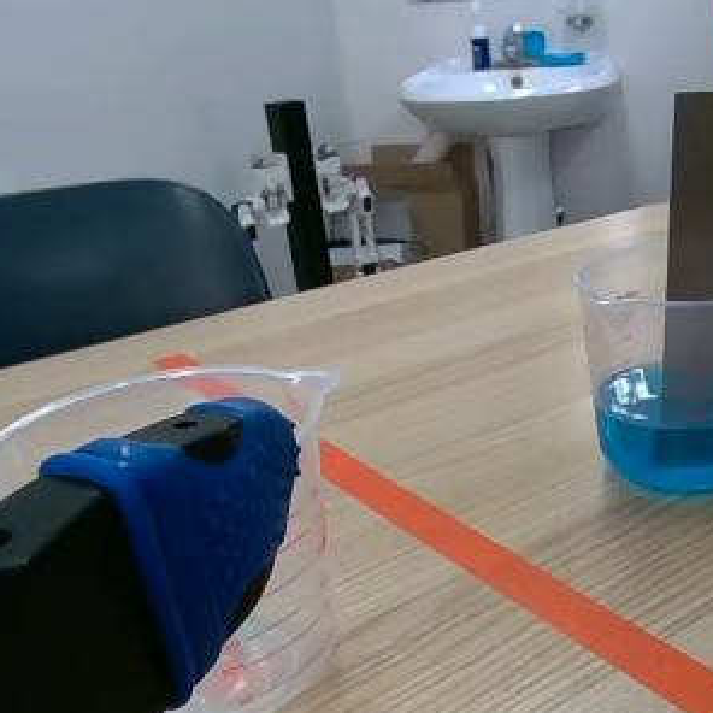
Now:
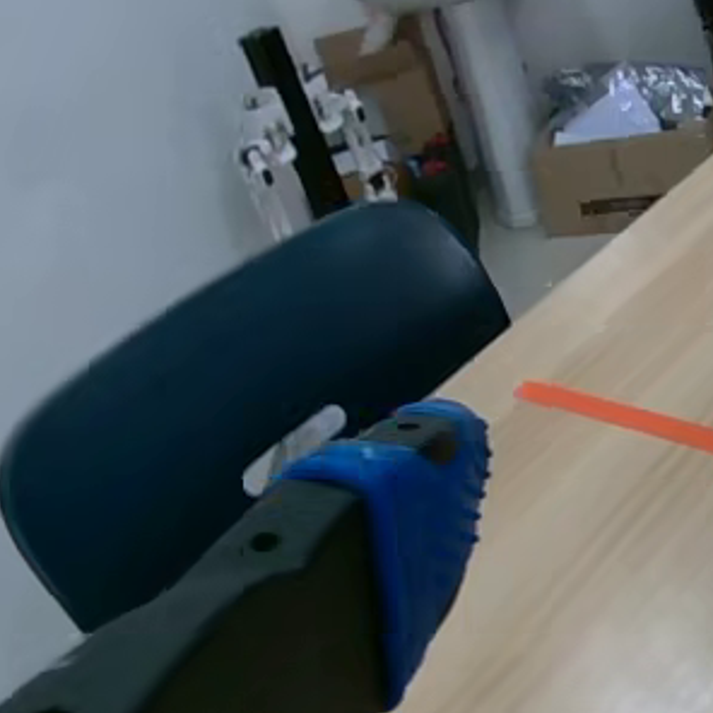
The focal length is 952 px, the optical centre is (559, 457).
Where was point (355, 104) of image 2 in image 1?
[363, 193]
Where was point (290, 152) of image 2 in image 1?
[284, 217]
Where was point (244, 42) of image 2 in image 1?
[268, 107]
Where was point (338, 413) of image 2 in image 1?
hidden
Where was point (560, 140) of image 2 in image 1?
hidden
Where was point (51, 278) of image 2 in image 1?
hidden
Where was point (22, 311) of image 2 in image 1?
out of view
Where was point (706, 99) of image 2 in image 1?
out of view
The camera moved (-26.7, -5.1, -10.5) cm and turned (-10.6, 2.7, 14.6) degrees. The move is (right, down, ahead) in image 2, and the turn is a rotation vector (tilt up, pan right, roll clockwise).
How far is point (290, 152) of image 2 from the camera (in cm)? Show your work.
Same point in image 1: (284, 217)
Lens distortion: small
With the camera's turn undone = (284, 217) rotated by (10.6, -2.7, -14.6) degrees = (137, 106)
Parallax in x = 137 − 290 = -153 px
Pixels from centre = 137 − 559 = -422 px
Depth = (focal length × move right − pixels from centre × move ahead) / parallax = (952 × (-26.7) − (-422) × (-10.5)) / (-153) = (-25418.4 − 4431) / (-153) = -29849.4 / (-153) = 195.1 cm
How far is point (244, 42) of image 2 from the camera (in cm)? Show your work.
Same point in image 1: (268, 107)
Lens distortion: small
With the camera's turn undone = (268, 107) rotated by (10.6, -2.7, -14.6) degrees = (80, -13)
Parallax in x = 80 − 244 = -164 px
Pixels from centre = 80 − 559 = -479 px
Depth = (focal length × move right − pixels from centre × move ahead) / parallax = (952 × (-26.7) − (-479) × (-10.5)) / (-164) = (-25418.4 − 5029.5) / (-164) = -30447.9 / (-164) = 185.7 cm
